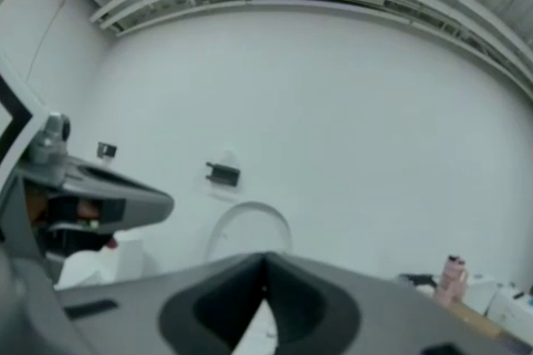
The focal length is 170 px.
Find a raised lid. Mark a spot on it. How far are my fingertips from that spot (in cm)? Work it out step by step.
Where the fingertips would meet: at (253, 250), depth: about 10.7 cm
Raised lid: at (249, 225), depth: about 68.8 cm
Forward = object depth - fingertip depth = 68.8 - 10.7 = 58.1 cm
Right of the fingertips: about -5.3 cm
Down from the fingertips: about 17.0 cm
Distance = sqrt(forward^2 + right^2 + down^2) = sqrt(58.1^2 + (-5.3)^2 + 17.0^2) = 60.8 cm
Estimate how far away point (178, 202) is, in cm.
96.2
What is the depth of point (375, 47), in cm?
88.8
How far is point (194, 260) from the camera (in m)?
0.895
